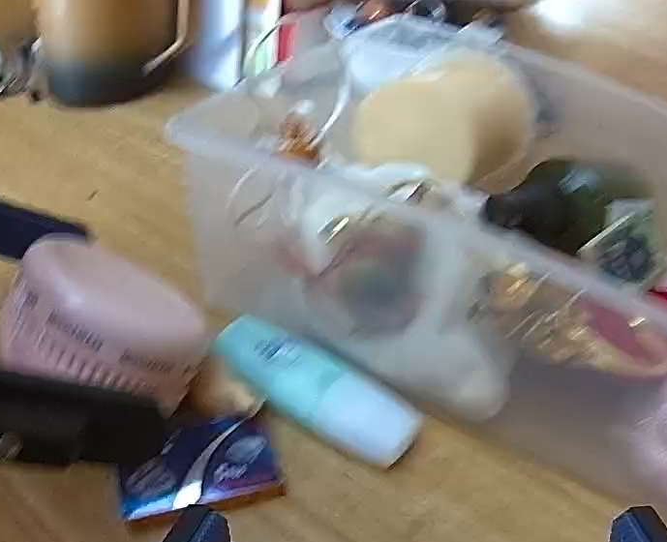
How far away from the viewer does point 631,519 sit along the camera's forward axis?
0.303 feet

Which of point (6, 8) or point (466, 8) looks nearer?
point (466, 8)

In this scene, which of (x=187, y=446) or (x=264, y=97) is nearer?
(x=187, y=446)

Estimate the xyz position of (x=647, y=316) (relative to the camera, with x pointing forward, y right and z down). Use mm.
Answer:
(120, 69, 8)

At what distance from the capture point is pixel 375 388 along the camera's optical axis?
178 mm

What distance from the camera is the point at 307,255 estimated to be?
17.3 centimetres

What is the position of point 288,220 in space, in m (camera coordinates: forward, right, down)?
(0.167, -0.013, -0.014)

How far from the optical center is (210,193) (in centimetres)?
18.1

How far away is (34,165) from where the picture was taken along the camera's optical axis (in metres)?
0.292

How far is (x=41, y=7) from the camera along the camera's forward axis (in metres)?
0.306

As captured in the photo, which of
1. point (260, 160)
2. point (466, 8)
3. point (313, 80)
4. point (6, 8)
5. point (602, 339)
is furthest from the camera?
point (6, 8)

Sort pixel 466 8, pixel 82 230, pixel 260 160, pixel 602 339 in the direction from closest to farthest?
1. pixel 602 339
2. pixel 260 160
3. pixel 82 230
4. pixel 466 8

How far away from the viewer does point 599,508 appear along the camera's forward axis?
160 millimetres

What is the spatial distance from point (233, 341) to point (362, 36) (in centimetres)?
14.4

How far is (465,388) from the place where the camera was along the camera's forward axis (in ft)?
0.556

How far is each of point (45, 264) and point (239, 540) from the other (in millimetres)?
89

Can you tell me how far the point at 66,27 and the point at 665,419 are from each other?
13.79 inches

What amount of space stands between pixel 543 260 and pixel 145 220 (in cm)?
18.4

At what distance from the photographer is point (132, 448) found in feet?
0.397

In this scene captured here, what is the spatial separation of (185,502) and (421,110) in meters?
0.158

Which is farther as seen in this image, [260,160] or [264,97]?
[264,97]

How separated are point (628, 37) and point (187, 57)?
0.889 ft

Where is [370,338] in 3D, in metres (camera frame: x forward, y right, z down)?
(0.180, 0.011, 0.020)
